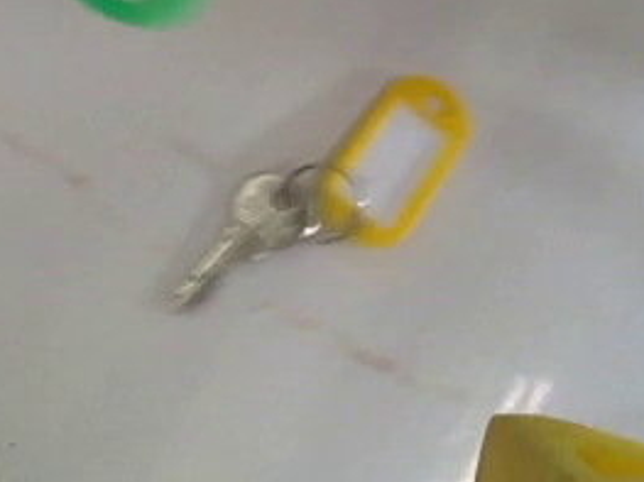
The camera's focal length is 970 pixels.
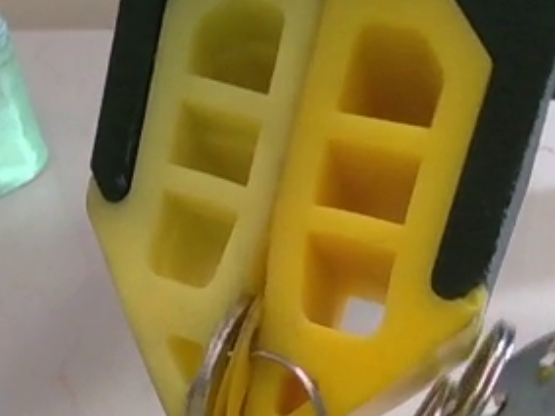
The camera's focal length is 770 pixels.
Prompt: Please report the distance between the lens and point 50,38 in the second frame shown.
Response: Roughly 69.7 cm.

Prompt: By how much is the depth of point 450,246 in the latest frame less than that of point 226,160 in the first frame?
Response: 12.8 cm.

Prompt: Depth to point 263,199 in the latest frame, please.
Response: Roughly 9.4 cm.

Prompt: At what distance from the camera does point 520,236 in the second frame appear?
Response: Roughly 37.1 cm.

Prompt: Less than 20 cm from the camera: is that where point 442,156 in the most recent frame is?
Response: Yes.

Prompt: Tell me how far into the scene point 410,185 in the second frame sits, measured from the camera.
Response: Roughly 9.2 cm.

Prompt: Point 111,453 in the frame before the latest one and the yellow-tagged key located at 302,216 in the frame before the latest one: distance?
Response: Roughly 6.5 cm.

